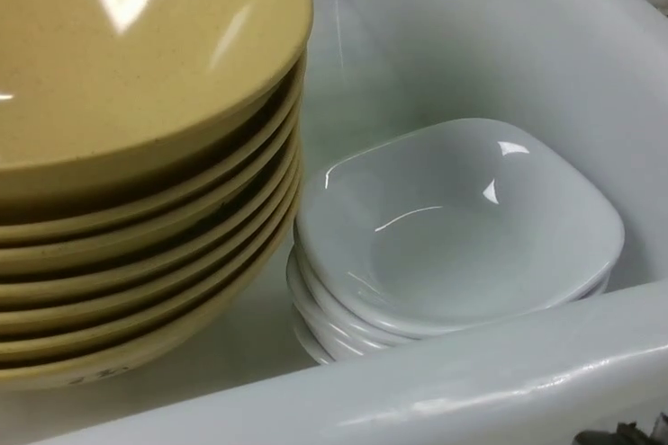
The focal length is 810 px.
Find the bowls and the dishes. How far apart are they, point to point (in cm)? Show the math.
Bowls: pixel (22, 87), depth: about 34.5 cm
Dishes: pixel (454, 221), depth: about 36.0 cm
Difference across the image: about 19.3 cm
Depth difference = 36.0 - 34.5 = 1.5 cm
Distance = sqrt(difference across the image^2 + depth difference^2) = sqrt(19.3^2 + 1.5^2) = 19.4 cm
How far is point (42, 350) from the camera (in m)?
0.269
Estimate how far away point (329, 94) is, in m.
0.509
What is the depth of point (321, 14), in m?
0.579
